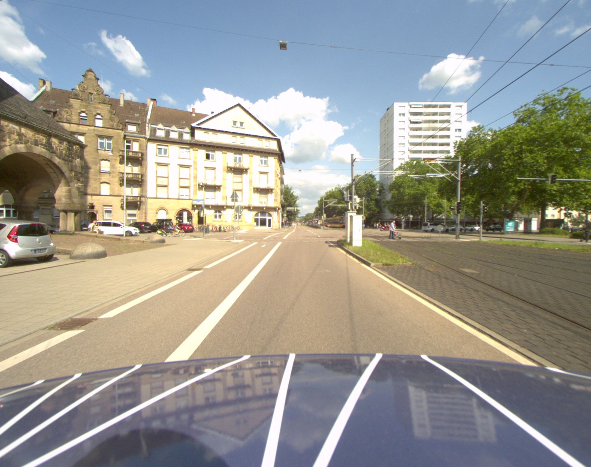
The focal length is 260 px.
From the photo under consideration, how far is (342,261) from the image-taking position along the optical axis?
1098 cm

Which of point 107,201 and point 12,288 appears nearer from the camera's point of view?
point 12,288

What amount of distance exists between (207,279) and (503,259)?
12.1 m

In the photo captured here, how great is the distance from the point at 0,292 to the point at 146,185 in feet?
134

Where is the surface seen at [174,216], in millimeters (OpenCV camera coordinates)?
(-20853, -2947, 43976)

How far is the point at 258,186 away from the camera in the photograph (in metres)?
49.2

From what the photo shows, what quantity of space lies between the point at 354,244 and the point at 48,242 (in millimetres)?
13532

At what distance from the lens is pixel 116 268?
31.7 ft

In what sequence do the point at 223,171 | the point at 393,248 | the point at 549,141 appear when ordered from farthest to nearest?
the point at 223,171 → the point at 549,141 → the point at 393,248

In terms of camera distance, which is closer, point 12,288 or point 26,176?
point 12,288

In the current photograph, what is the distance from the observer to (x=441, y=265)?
9561 mm

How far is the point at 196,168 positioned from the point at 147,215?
37.3 ft

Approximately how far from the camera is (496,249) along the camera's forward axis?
620 inches

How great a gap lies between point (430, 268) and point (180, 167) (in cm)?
4478

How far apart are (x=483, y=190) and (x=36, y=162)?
58.8 m

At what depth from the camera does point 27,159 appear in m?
15.2

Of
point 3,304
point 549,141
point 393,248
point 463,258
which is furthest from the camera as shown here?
point 549,141

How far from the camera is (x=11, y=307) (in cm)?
526

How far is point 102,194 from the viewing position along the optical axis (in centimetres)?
3977

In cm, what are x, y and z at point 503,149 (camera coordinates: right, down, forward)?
(2852, -1162, 3520)

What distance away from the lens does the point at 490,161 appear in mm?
43178

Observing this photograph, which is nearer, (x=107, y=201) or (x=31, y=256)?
(x=31, y=256)

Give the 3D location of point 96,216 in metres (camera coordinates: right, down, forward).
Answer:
(-32.85, -2.83, 41.78)
